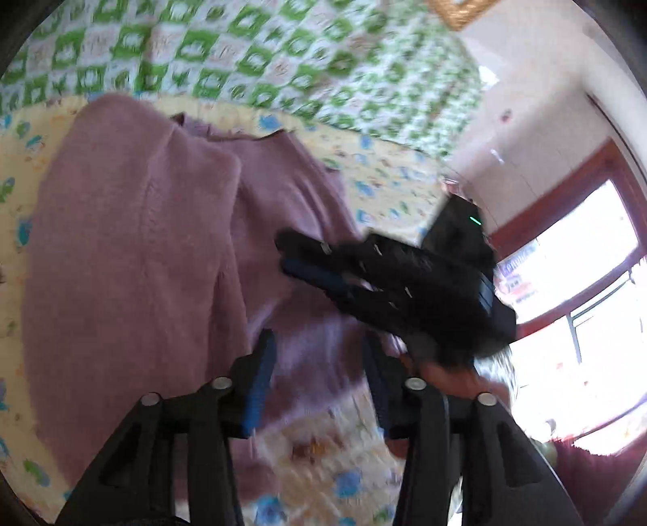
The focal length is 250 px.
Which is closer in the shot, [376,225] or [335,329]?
[335,329]

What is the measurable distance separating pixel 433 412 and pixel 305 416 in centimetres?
15.1

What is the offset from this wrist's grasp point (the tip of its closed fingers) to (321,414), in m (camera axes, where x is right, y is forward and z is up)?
(0.001, 0.064, -0.092)

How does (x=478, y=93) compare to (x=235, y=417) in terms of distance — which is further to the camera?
(x=478, y=93)

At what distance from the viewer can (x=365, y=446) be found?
7.95 inches

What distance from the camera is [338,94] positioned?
0.36 meters

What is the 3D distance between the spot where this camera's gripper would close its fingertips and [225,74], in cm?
36.2

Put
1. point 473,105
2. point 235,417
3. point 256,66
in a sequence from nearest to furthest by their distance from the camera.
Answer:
point 235,417 → point 256,66 → point 473,105

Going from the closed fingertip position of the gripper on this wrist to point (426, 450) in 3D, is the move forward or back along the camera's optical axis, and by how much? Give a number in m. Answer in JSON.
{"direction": "back", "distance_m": 0.081}

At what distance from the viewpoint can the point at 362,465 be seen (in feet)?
0.62

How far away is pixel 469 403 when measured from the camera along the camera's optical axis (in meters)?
0.07

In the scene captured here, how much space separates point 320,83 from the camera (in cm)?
33.0

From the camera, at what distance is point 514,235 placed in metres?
1.24

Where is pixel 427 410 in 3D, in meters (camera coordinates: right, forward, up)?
(0.034, 0.064, -0.044)

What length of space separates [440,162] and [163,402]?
860 millimetres

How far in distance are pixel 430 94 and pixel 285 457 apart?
70.8cm

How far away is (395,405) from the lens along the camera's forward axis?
73mm

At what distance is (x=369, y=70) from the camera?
0.34 metres

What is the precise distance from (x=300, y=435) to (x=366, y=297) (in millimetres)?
134

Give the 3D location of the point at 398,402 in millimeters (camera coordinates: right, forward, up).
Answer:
(27, 74, -45)

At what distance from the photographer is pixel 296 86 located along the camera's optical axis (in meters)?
0.32

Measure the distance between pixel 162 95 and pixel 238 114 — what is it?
4.70 inches

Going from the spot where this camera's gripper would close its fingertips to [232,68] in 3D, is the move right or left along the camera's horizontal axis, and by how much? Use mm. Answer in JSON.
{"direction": "left", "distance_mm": 123}

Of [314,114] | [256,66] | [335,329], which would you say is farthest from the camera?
[314,114]

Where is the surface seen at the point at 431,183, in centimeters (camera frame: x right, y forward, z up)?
(30.8, 61.1, 24.0)

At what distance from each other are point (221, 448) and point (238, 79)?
0.41 metres

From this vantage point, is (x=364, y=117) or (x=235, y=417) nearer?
(x=235, y=417)
